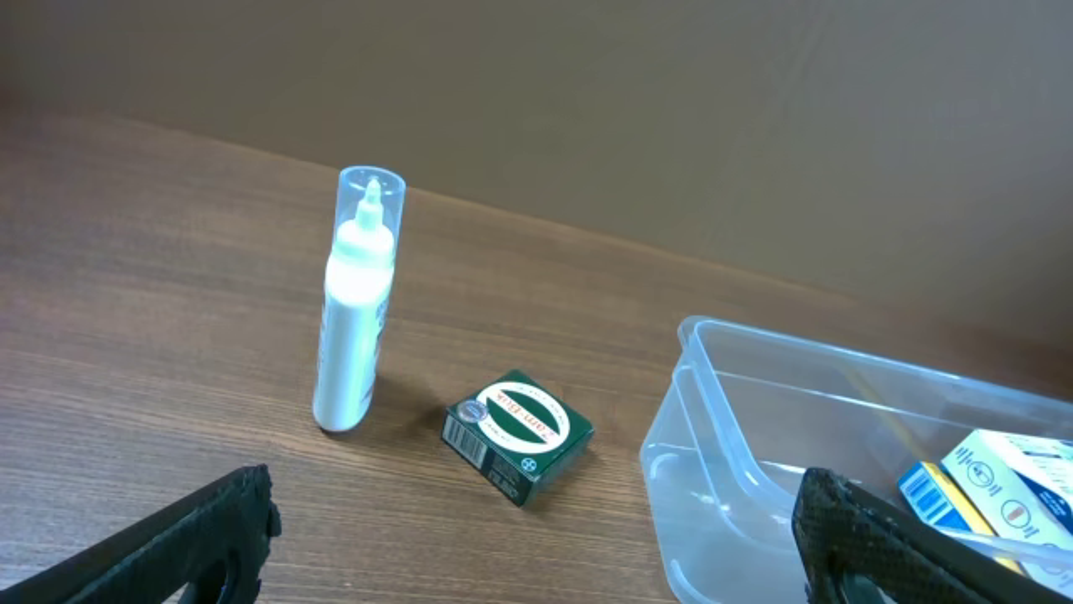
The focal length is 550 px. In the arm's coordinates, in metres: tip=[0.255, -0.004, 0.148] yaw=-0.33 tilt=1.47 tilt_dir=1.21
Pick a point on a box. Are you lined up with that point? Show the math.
Box: pixel (993, 473)
Where the gripper would land if lowered straight down: below the image
Offset right in the image ≈ 0.315 m
Offset up in the image ≈ 0.159 m
Image right, in the arm's axes = (cos(yaw), sin(yaw)) = (cos(-0.33), sin(-0.33)) = (0.946, -0.324)
Image up, in the arm's axes = (-sin(yaw), cos(yaw)) = (0.324, 0.946)
Move = offset right × image right + offset up × image up = 0.315 × (0.946, -0.324) + 0.159 × (0.324, 0.946) = (0.350, 0.048) m
Target = tip + move = (0.255, -0.004) + (0.350, 0.048) = (0.605, 0.044) m
Length of the move = √(0.350² + 0.048²) = 0.353 m
Lined up (within 0.02 m)? 0.353 ≥ 0.02, so no
